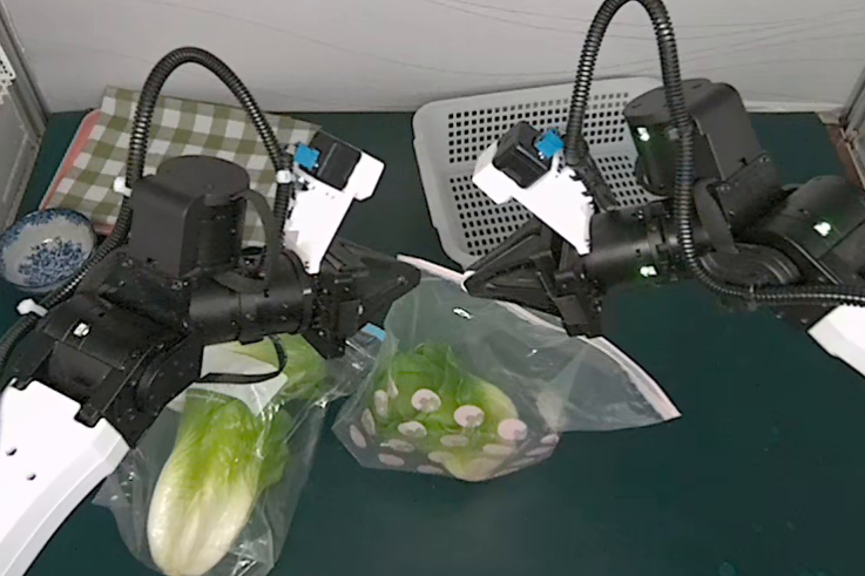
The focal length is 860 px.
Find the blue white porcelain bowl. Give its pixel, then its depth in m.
(48, 257), 1.067 m
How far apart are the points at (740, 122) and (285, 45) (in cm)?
76.0
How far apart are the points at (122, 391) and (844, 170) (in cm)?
105.2
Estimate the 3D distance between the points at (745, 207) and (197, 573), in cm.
59.6
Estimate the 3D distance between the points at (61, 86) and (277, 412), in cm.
64.5
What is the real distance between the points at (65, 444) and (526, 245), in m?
0.315
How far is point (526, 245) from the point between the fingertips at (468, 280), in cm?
7.1
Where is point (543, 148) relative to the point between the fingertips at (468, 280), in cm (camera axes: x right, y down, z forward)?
4.2, -9.5, -10.0
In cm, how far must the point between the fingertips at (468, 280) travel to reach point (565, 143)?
15.7
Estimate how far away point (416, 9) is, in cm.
112.2
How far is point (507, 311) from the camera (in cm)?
65.1
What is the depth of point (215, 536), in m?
0.805
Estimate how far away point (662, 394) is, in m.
0.672
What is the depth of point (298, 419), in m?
0.885
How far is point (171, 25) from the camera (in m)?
1.132
